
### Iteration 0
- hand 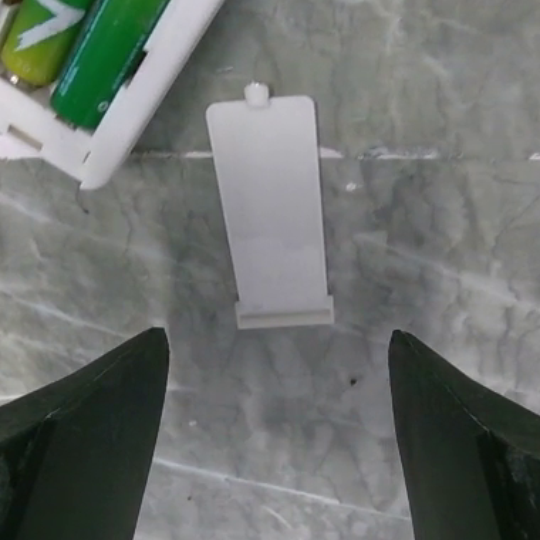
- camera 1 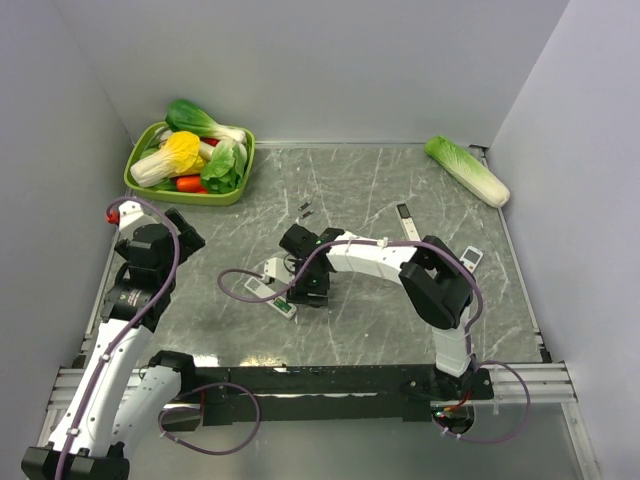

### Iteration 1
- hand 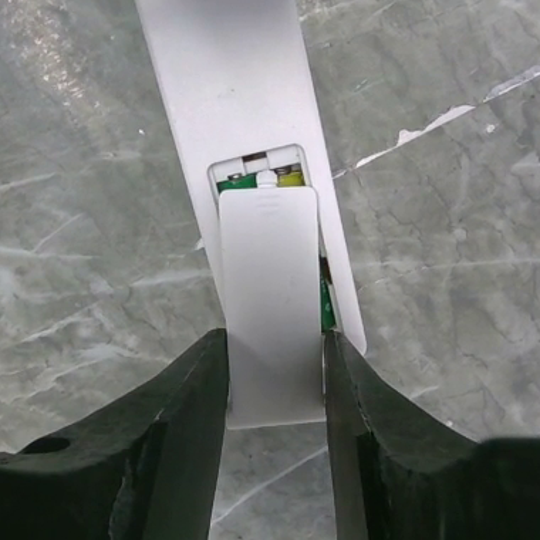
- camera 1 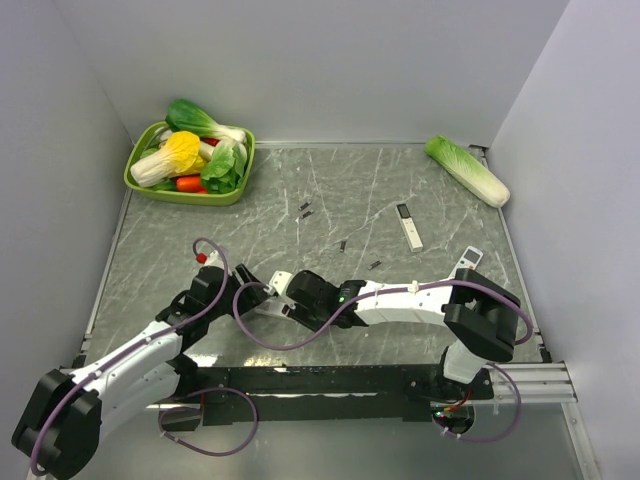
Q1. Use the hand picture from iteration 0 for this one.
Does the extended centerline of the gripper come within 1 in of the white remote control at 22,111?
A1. No.

